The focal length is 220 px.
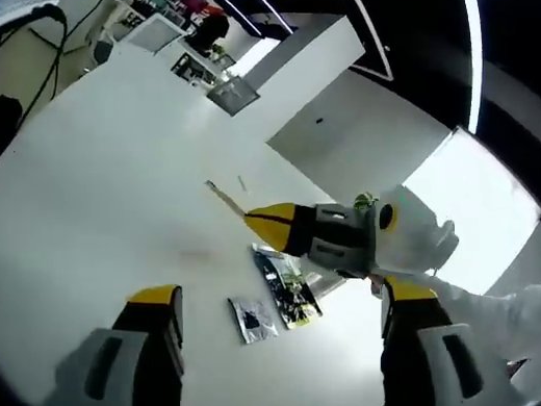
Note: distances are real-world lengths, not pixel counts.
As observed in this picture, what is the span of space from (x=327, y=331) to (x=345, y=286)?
254 mm

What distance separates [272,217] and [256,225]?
0.017 m

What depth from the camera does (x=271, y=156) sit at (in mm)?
1048

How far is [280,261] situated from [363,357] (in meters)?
0.284

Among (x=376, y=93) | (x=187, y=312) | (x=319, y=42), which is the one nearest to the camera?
(x=187, y=312)

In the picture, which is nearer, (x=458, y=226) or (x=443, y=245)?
(x=443, y=245)

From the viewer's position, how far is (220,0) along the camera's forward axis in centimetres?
398.9

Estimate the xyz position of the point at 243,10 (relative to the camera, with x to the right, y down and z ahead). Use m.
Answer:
(-0.872, -5.397, 4.449)

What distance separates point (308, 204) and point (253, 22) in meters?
6.509

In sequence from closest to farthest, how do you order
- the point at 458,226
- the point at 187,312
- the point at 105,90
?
the point at 187,312
the point at 105,90
the point at 458,226

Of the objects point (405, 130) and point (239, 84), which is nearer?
point (239, 84)

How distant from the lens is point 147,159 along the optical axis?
30.3 centimetres

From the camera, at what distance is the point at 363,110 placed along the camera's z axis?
304.1cm

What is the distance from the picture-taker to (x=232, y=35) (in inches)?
196.03

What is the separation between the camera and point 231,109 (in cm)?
199.8

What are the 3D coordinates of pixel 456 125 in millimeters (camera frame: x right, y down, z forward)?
(2559, -1017, 2083)

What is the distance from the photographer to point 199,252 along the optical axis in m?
0.272

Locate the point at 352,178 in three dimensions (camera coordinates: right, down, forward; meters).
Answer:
(1.113, -0.324, 2.849)

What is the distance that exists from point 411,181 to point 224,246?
278.7 cm

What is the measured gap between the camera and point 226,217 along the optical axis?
381mm

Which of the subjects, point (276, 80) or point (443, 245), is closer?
point (443, 245)

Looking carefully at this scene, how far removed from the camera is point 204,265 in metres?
0.262

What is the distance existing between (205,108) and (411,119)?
300.9 centimetres
